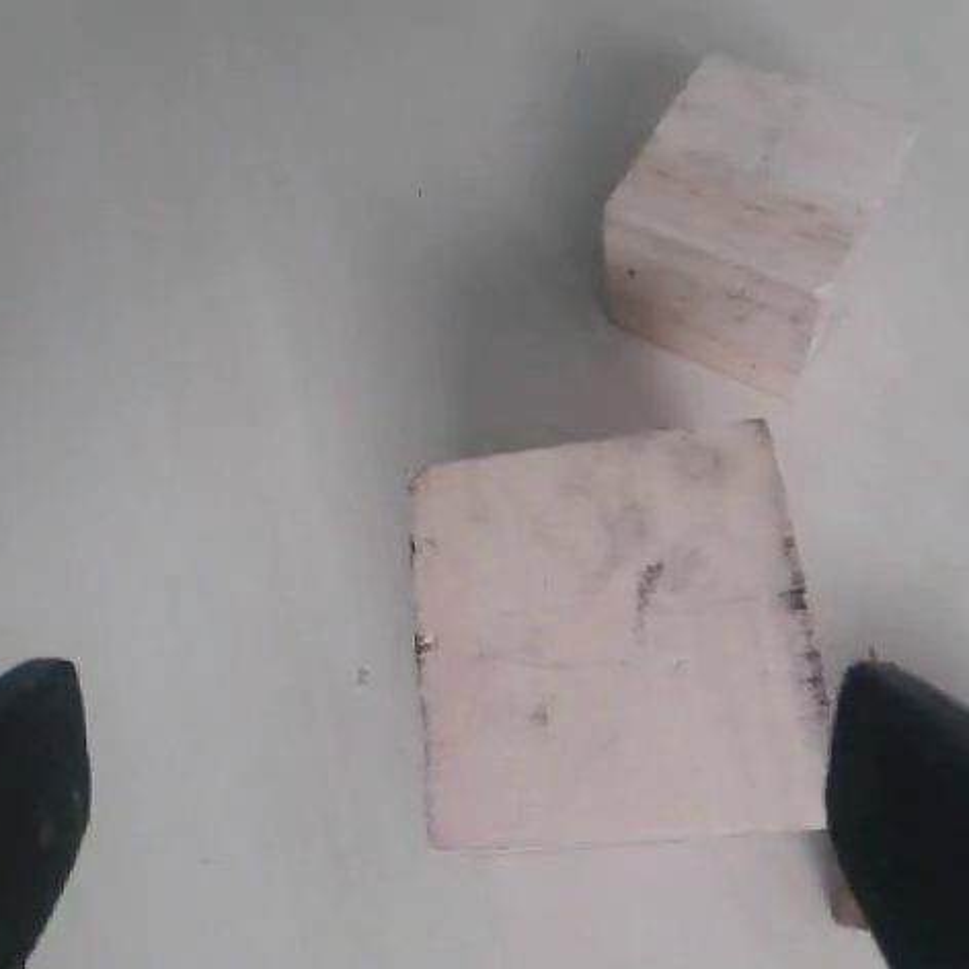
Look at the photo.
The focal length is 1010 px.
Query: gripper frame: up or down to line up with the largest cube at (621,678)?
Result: It's down.
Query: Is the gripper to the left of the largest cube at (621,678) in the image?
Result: Yes.
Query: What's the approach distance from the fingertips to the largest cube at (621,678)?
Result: 6.0 cm more.
